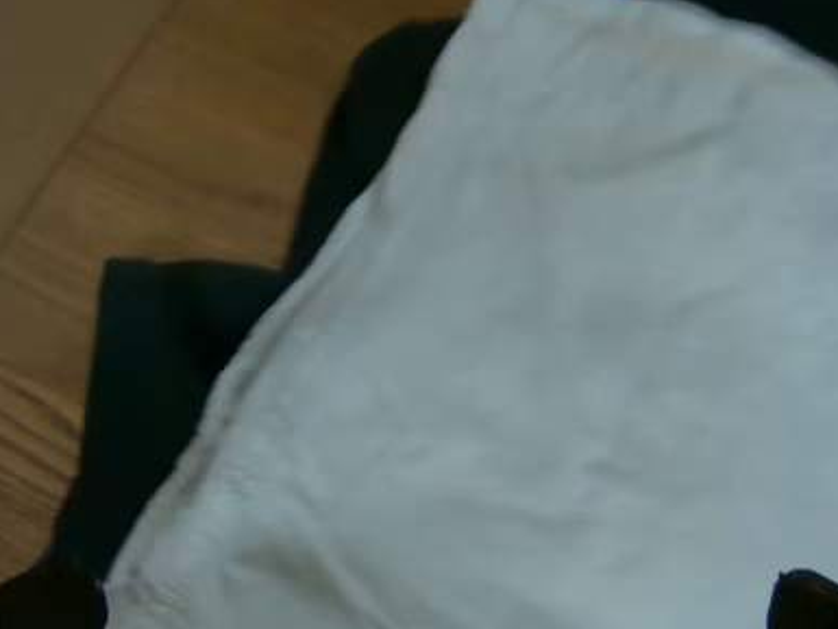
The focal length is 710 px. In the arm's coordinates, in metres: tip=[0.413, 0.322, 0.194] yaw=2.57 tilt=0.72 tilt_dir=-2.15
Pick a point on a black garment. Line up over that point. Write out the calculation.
Black garment: pixel (179, 310)
Going straight down, the gripper lands at: (430, 560)
Offset right in the picture ≈ -0.107 m
Offset up in the picture ≈ 0.100 m
Picture right, in the arm's axes = (cos(yaw), sin(yaw)) = (cos(2.57), sin(2.57)) = (-0.841, 0.541)
Picture up, in the arm's axes = (-sin(yaw), cos(yaw)) = (-0.541, -0.841)
Move = offset right * picture right + offset up * picture up = -0.107 * (-0.841, 0.541) + 0.100 * (-0.541, -0.841) = (0.036, -0.142) m
Target = tip + move = (0.413, 0.322) + (0.036, -0.142) = (0.449, 0.180) m
Length of the move = sqrt(0.036^2 + (-0.142)^2) = 0.146 m
Lined up already (within 0.02 m)? 0.146 >= 0.02, so no
